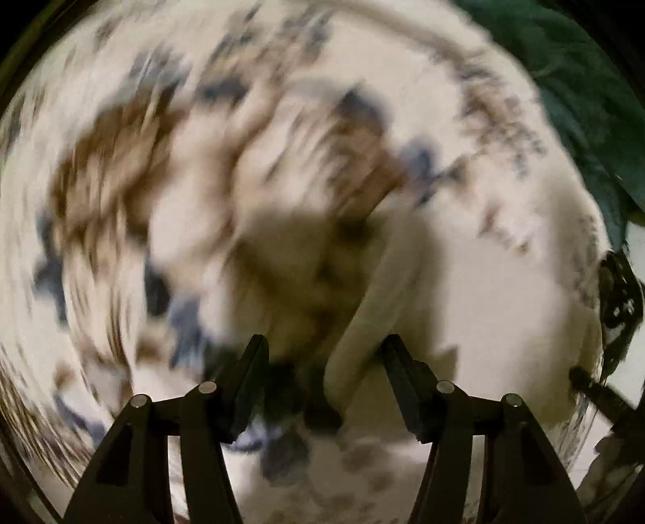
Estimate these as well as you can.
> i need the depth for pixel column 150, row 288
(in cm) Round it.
12
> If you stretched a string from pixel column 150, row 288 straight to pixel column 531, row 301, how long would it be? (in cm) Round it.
31
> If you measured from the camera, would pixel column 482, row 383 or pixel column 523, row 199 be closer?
pixel column 482, row 383
